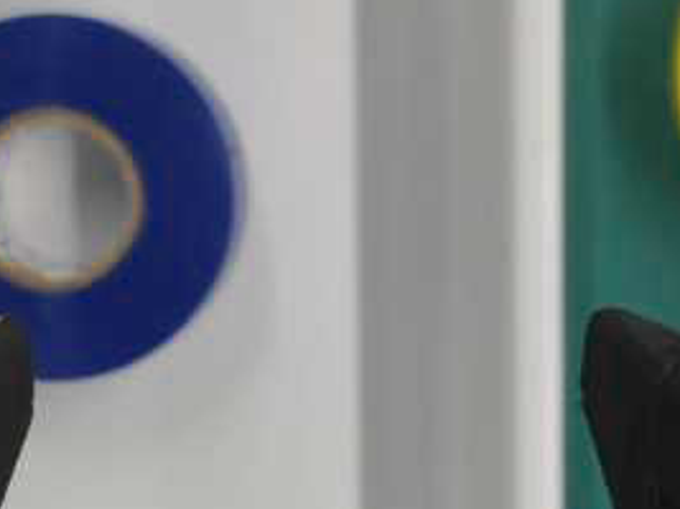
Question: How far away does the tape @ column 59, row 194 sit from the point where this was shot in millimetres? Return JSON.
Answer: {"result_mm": 340}

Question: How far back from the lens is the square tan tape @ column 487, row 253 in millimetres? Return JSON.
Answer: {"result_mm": null}

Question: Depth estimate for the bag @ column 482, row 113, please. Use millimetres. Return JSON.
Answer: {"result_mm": null}

